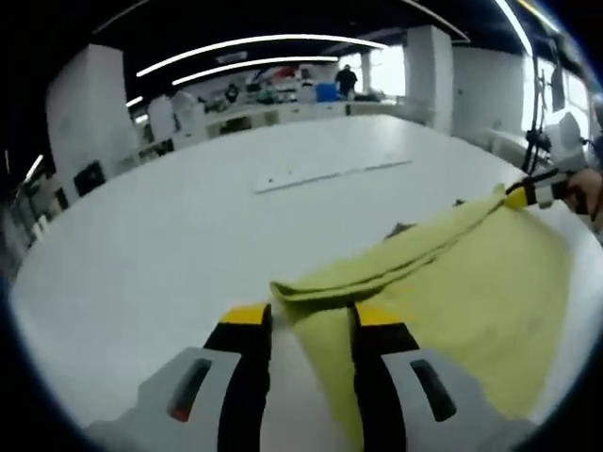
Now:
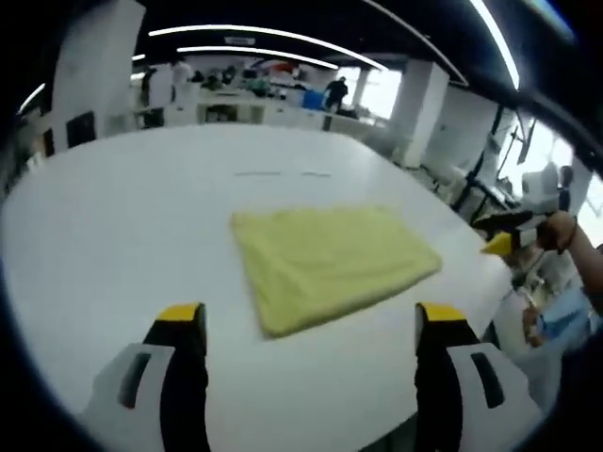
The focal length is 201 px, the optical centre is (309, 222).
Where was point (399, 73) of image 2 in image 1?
[400, 48]
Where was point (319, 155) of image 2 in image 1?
[375, 139]
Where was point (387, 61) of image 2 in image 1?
[384, 38]
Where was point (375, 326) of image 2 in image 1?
out of view
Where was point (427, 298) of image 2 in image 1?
out of view
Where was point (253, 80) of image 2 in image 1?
[259, 92]
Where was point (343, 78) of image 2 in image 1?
[347, 66]
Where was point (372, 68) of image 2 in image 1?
[372, 49]
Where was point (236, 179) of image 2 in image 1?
[263, 202]
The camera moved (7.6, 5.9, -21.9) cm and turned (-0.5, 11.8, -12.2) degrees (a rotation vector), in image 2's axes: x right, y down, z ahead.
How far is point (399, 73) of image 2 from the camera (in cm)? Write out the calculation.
Match in image 1: (400, 48)
Lens distortion: too large to triangulate
Estimated depth ≈ 365.6 cm
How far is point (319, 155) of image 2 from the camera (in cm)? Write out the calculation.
Match in image 1: (375, 139)
Lens distortion: too large to triangulate
Estimated depth ≈ 71.1 cm
